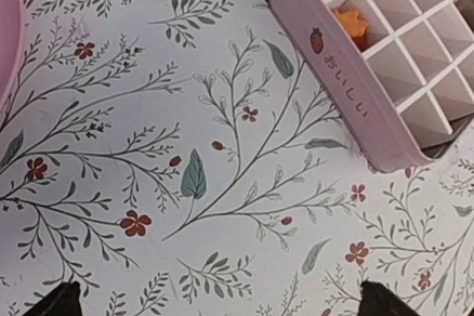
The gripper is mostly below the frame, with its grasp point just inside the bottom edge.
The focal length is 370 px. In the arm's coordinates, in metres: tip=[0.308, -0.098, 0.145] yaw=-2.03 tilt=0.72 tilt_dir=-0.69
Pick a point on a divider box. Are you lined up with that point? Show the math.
Divider box: pixel (435, 58)
Spot straight below the gripper: (177, 252)
Gap right in the picture ≈ 0.197 m
Gap up in the picture ≈ 0.140 m
Picture right, in the arm's axes = (cos(yaw), sin(yaw)) = (cos(-2.03), sin(-2.03)) = (-0.443, -0.896)
Picture up, in the arm's axes = (-sin(yaw), cos(yaw)) = (0.896, -0.443)
Move = gap right × picture right + gap up × picture up = 0.197 × (-0.443, -0.896) + 0.140 × (0.896, -0.443) = (0.038, -0.239) m
Goal = tip + move = (0.308, -0.098) + (0.038, -0.239) = (0.346, -0.337) m
Distance to move = √(0.038² + (-0.239)²) = 0.242 m
Lined up (within 0.02 m)? 0.242 ≥ 0.02, so no
